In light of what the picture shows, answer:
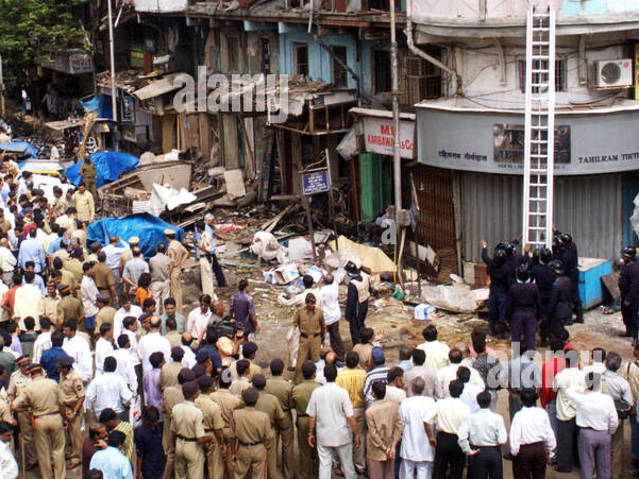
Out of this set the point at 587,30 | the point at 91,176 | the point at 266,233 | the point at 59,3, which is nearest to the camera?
the point at 587,30

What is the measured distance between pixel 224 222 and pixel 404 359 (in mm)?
14164

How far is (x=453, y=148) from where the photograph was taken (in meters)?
20.7

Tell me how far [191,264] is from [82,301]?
18.8ft

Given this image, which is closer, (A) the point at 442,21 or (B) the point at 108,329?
(B) the point at 108,329

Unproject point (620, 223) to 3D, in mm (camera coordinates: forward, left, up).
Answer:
(20782, -5369, 309)

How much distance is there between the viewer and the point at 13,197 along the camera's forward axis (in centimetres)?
2219

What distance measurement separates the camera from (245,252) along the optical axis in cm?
2382

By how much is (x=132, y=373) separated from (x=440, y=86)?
1164 centimetres

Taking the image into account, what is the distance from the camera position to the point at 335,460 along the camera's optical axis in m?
12.3

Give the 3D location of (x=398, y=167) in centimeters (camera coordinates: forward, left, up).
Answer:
(2040, -140, 130)

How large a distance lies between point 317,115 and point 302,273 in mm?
4856

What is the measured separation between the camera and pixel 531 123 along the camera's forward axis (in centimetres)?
1954

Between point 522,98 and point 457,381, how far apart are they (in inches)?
408

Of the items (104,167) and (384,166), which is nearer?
(384,166)

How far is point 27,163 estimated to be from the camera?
29740 millimetres

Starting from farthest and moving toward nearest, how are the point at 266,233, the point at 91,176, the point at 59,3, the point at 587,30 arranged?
the point at 59,3 > the point at 91,176 > the point at 266,233 > the point at 587,30

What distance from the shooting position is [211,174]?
95.3 ft

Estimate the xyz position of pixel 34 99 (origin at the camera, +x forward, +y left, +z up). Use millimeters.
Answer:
(48851, 12579, 6168)

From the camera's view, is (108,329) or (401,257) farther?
(401,257)

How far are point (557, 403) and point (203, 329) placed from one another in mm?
4598

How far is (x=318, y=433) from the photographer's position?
11692mm

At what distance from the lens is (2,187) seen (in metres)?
25.0
